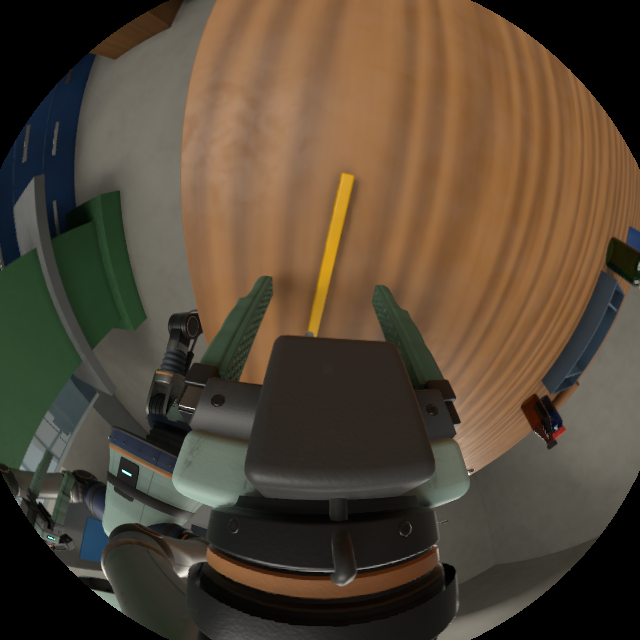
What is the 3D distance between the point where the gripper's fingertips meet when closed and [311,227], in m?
0.051

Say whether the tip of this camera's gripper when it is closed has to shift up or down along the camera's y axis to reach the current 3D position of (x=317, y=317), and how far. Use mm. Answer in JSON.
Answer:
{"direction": "down", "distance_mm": 22}

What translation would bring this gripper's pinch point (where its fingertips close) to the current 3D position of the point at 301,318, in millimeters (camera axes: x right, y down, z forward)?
(-21, 23, 40)

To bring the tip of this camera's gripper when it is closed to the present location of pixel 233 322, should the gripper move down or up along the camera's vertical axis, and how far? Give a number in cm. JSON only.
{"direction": "down", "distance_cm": 2.6}

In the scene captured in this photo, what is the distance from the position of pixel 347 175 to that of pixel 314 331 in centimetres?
13.9

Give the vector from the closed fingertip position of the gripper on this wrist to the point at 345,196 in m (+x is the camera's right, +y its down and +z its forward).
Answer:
(0.016, -0.065, -0.031)

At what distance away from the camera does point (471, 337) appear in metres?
0.221

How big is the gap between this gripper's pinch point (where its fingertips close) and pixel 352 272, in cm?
3.3

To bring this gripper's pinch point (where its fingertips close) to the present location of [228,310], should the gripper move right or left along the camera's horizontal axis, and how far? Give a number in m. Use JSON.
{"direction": "left", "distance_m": 0.096}

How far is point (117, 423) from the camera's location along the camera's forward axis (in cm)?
209.3

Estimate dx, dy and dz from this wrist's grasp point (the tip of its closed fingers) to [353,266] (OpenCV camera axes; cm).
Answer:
(2.6, -2.1, 1.0)

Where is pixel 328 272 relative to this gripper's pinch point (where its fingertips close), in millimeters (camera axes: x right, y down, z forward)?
(4, -14, 3)

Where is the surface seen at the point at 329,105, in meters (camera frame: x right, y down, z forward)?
(0.007, -0.159, 0.101)

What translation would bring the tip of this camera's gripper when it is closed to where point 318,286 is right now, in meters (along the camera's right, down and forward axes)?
(-0.004, -0.004, 0.010)

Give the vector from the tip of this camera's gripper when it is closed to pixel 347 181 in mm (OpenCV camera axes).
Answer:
(17, -75, -38)

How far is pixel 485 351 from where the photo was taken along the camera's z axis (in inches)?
9.26

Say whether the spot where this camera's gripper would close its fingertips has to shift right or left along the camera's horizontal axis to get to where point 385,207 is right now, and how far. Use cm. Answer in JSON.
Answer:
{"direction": "right", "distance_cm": 4.9}

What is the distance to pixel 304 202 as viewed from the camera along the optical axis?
0.483 ft
